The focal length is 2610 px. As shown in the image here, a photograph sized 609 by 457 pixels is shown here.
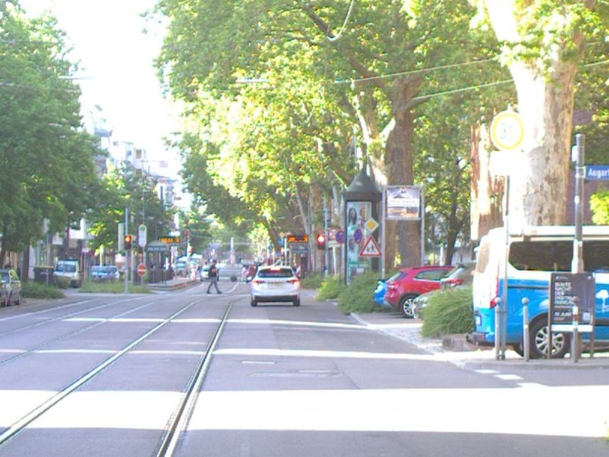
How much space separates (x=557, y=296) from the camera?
132ft

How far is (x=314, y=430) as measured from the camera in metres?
22.9

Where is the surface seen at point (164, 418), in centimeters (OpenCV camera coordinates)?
(-133, 179, 2468)

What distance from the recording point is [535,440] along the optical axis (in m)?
21.7

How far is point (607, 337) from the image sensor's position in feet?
132

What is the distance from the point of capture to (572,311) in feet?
127

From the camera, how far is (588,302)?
38791 mm

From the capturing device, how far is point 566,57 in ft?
169

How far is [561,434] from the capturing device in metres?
22.4

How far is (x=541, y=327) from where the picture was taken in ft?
131
